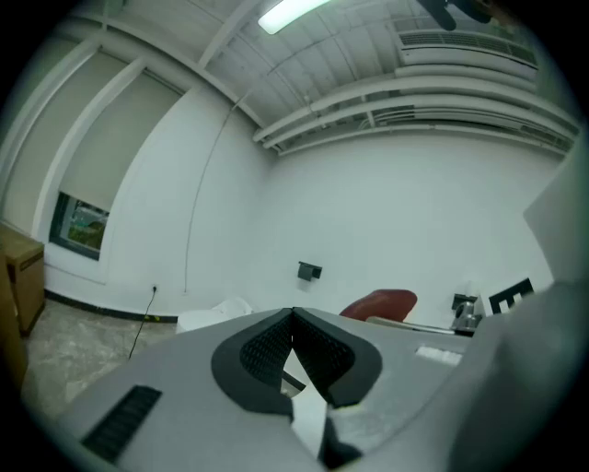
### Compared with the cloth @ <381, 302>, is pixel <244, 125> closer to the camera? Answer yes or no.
no

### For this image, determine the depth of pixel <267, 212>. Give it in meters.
1.742 m

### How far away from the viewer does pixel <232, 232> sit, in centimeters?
168.4 cm

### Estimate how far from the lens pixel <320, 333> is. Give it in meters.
0.073 m

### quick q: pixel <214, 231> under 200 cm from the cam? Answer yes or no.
yes

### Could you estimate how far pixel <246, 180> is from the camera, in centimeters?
175.4 cm

